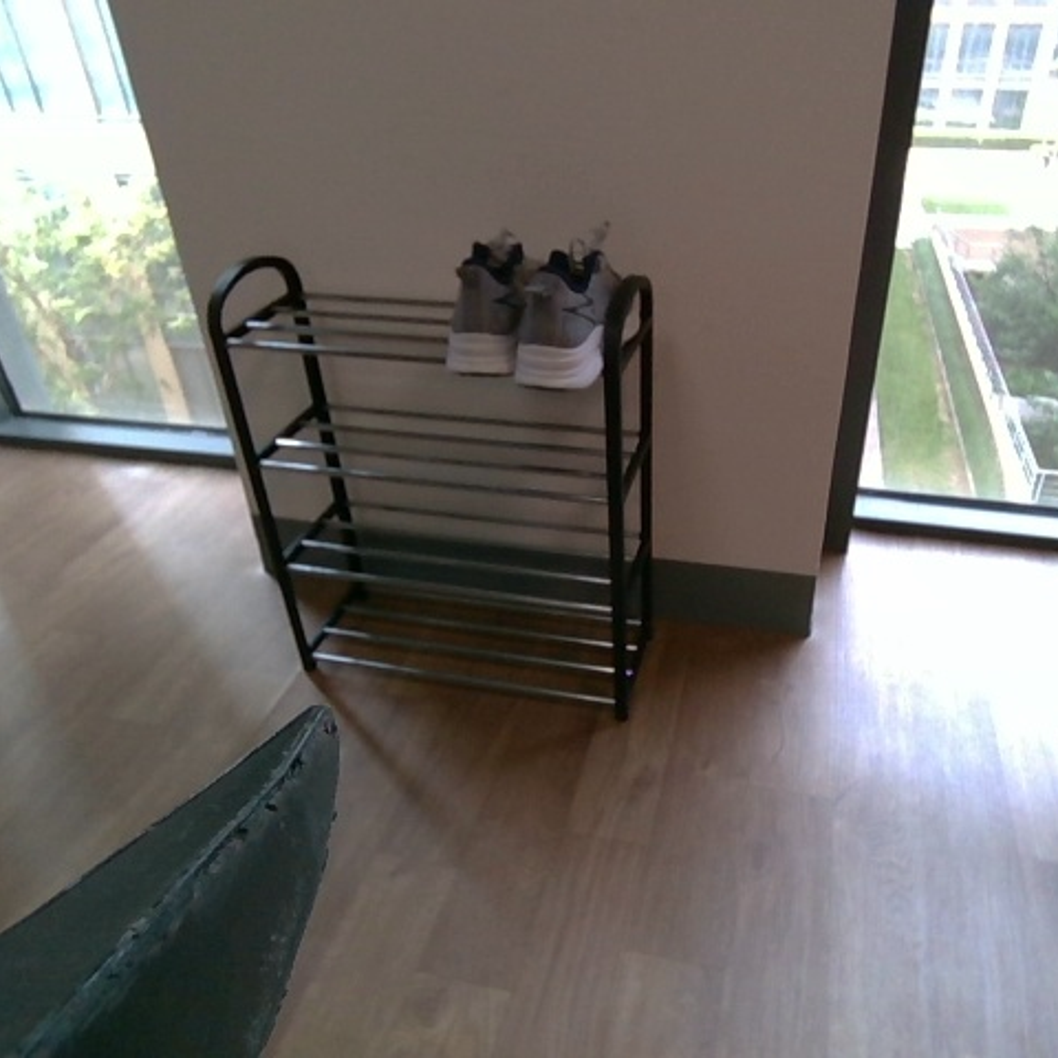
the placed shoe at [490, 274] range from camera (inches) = 36.4
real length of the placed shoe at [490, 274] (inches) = 5.7
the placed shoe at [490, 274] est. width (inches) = 2.8
